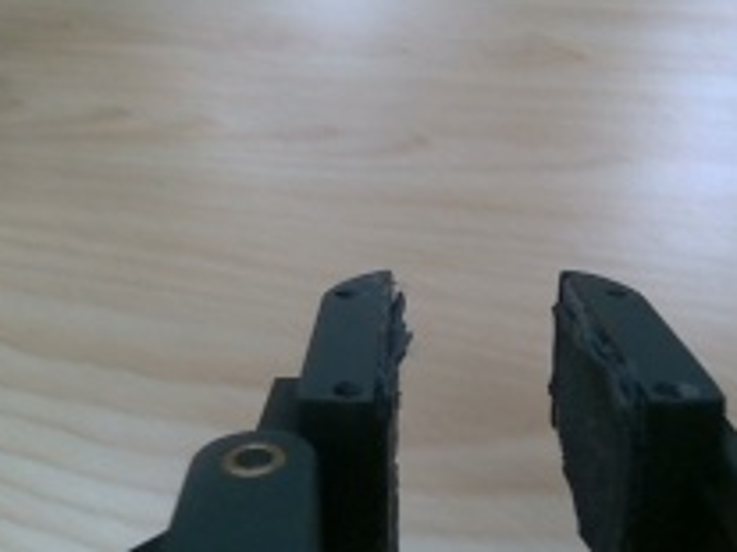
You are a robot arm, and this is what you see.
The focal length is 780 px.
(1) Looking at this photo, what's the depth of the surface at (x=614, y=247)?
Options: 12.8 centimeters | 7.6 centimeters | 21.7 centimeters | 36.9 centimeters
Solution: 21.7 centimeters
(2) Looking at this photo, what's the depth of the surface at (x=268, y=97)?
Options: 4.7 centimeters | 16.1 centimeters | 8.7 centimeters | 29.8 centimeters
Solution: 29.8 centimeters
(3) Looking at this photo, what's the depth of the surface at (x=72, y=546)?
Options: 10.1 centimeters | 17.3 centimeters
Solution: 17.3 centimeters
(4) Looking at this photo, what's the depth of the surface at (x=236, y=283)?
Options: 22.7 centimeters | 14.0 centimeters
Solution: 22.7 centimeters
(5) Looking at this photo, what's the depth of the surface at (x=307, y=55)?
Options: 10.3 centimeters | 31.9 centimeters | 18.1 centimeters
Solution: 31.9 centimeters
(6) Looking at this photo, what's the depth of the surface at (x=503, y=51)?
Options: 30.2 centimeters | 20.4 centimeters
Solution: 30.2 centimeters
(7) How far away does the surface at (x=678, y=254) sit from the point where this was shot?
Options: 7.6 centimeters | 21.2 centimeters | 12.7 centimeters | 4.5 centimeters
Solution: 21.2 centimeters
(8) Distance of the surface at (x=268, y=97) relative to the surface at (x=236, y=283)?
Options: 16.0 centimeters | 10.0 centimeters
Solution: 10.0 centimeters
